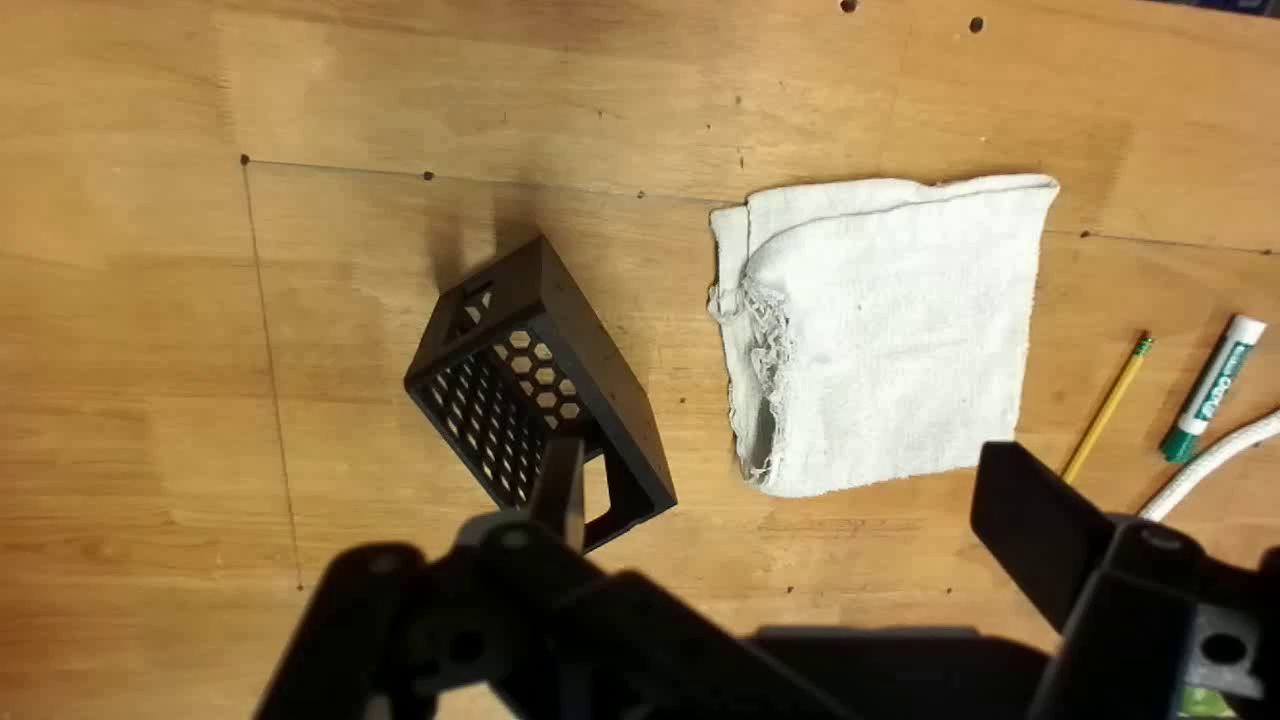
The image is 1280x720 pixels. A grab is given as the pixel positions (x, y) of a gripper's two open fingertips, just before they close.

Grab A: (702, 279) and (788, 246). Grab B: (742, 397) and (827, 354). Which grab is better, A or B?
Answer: B

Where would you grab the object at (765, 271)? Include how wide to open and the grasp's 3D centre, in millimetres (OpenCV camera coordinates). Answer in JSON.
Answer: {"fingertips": [[731, 463], [829, 377]], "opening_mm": 90, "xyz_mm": [94, 39, 504]}

